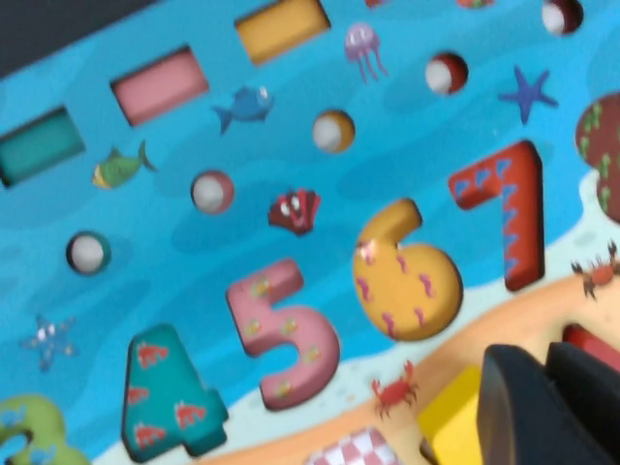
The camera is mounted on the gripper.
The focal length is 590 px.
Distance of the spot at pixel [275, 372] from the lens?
approx. 178 mm
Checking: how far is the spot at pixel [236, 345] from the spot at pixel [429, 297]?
approx. 61 mm
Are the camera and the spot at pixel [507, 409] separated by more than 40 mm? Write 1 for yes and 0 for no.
1
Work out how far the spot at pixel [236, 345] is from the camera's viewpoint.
approx. 178 mm
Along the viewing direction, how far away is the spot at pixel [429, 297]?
approx. 182 mm
